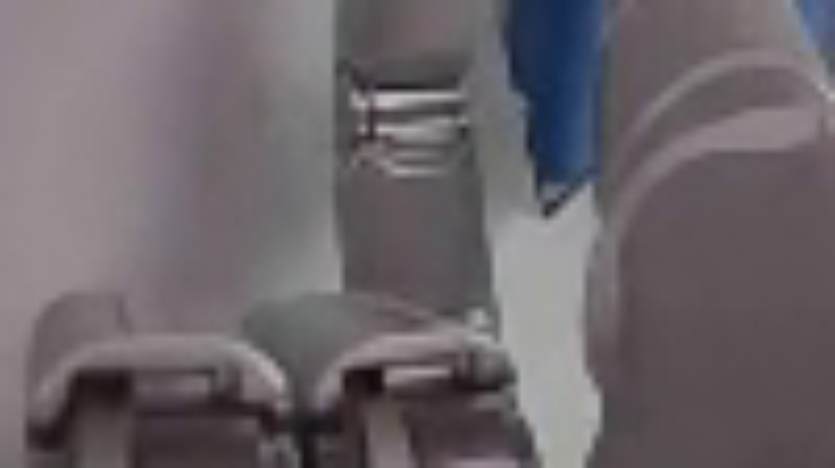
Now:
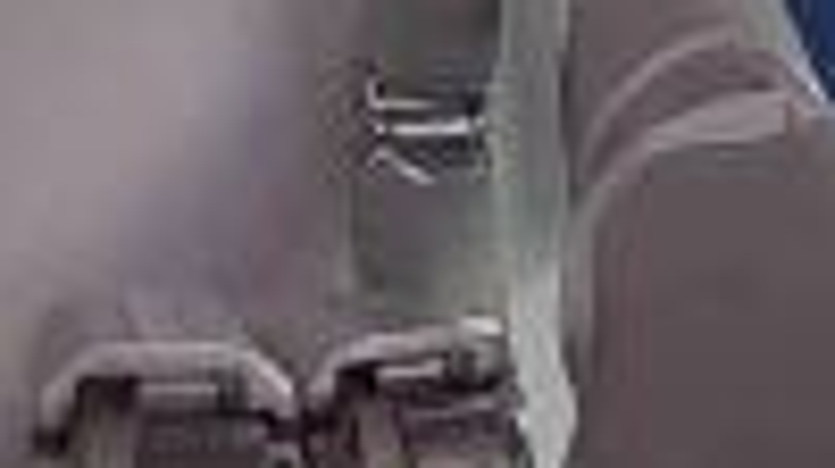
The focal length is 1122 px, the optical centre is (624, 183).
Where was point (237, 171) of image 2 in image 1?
[216, 175]
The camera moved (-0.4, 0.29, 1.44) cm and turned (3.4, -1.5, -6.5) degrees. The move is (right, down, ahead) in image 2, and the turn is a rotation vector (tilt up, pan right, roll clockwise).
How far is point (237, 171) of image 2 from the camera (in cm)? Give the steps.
In image 1: (216, 175)
Lens distortion: too large to triangulate
Depth by eye ≈ 12.9 cm
